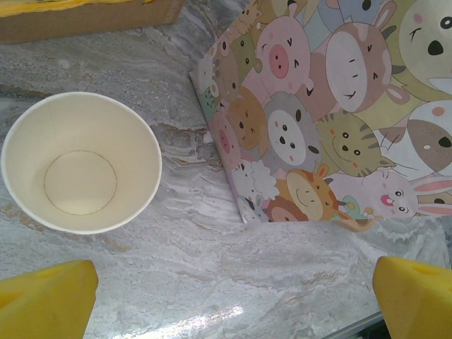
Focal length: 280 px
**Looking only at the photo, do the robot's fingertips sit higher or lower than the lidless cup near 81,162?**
The robot's fingertips are lower in the photo.

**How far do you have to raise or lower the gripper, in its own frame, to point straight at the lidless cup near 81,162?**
You'd move 3 centimetres down.

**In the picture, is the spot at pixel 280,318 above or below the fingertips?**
In the picture, the spot at pixel 280,318 is below the fingertips.

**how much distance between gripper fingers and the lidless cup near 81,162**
That's about 22 centimetres.

